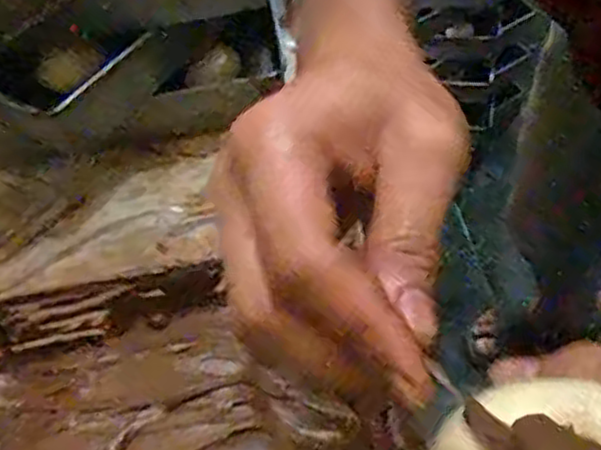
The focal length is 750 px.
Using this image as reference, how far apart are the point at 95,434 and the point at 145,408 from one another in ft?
0.11

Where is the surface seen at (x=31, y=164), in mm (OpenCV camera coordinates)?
(-248, -58, 717)

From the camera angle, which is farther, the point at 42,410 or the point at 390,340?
the point at 42,410

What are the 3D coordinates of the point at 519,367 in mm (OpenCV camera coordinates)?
(67, 43, 232)

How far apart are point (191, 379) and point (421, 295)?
1.129 feet

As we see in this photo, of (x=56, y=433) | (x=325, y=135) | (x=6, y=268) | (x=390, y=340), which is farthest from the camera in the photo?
(x=6, y=268)

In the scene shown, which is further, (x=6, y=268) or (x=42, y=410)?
(x=6, y=268)

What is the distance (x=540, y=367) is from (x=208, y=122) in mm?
537

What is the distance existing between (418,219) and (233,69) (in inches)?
19.94

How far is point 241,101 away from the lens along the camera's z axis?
2.388 feet

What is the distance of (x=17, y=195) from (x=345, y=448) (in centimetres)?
38.8

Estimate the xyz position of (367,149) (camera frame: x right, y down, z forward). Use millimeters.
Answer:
(21, -24, 233)

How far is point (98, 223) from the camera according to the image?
0.68 m

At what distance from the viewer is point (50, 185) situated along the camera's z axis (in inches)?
27.68

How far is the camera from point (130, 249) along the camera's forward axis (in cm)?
66.2

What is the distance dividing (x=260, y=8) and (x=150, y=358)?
13.13 inches

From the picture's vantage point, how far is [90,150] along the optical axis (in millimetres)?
706

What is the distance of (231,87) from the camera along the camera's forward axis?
0.72 m

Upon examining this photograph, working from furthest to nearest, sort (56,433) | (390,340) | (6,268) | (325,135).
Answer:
1. (6,268)
2. (56,433)
3. (325,135)
4. (390,340)

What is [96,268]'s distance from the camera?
655 millimetres

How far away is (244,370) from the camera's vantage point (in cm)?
53.5

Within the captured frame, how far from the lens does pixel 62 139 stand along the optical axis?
0.70 metres

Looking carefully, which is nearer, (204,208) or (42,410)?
(42,410)
